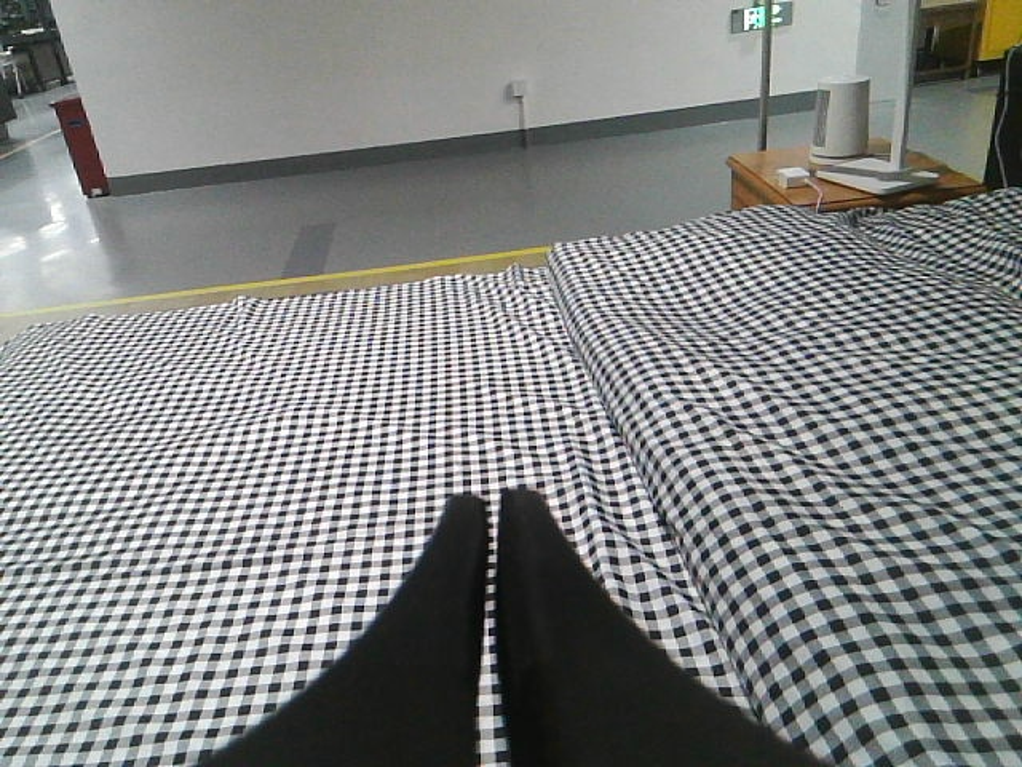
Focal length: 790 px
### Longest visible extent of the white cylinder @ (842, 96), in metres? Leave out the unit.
0.182

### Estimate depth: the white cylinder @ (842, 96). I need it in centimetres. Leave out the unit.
182.7

